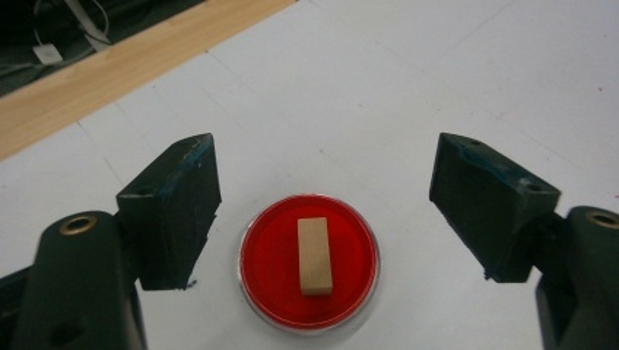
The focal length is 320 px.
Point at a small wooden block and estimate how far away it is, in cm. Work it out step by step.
Position in the image: (314, 255)
Edge pixels: (298, 257), (328, 255)
Apparent span = √((328 − 298)² + (257 − 255)²) = 30 px
Actual span ≈ 1.5 cm
Distance = focal length × actual span ÷ apparent span = 320 × 1.5 ÷ 30 = 16.0 cm
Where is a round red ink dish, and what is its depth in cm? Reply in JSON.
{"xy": [273, 248], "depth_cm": 18.2}
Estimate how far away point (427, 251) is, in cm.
19.1
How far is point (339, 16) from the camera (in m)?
0.31
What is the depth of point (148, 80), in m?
0.27
